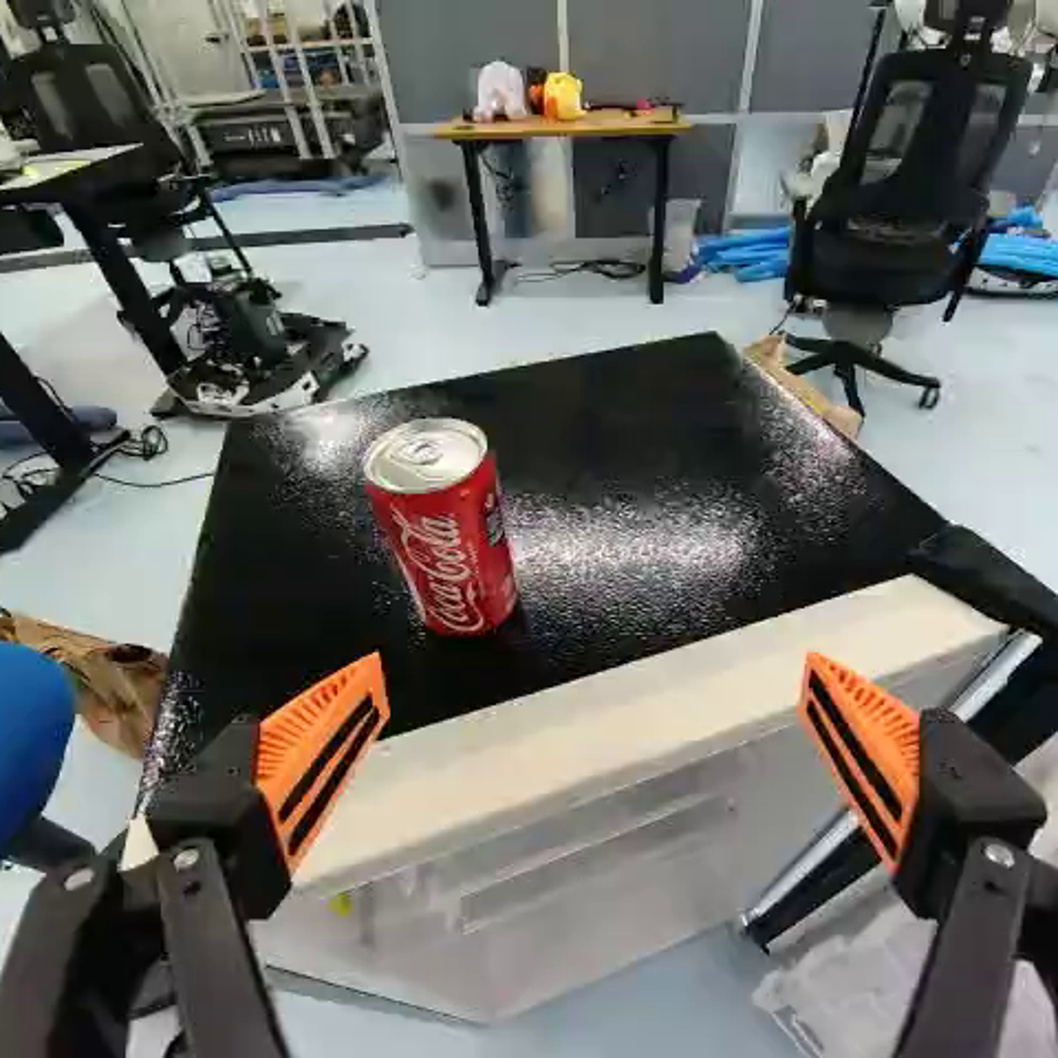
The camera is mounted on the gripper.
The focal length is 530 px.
1. I need to know which of the red can at (x=430, y=472) and the brown paper bag at (x=117, y=677) is farther from the camera.
(1) the brown paper bag
(2) the red can
1
2. Planning a pinch grasp: is the red can at (x=430, y=472) narrower than the 10 centimetres finger gap?
(1) No
(2) Yes
2
3. What length does the red can at (x=430, y=472) have?
(1) 11 centimetres
(2) 6 centimetres
1
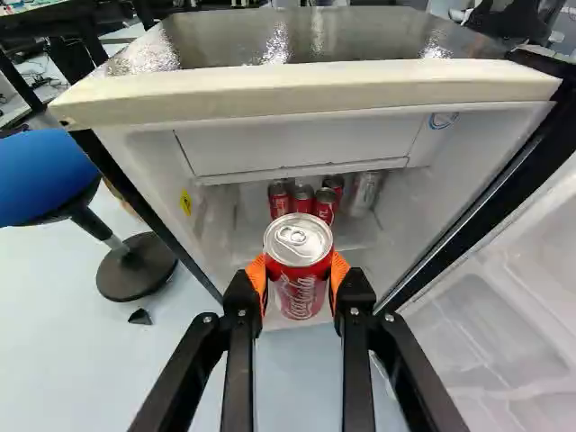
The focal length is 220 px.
4. Planning a pinch grasp: is the can at (x=299, y=243) narrower than the 9.9 centimetres finger gap?
(1) Yes
(2) No
1
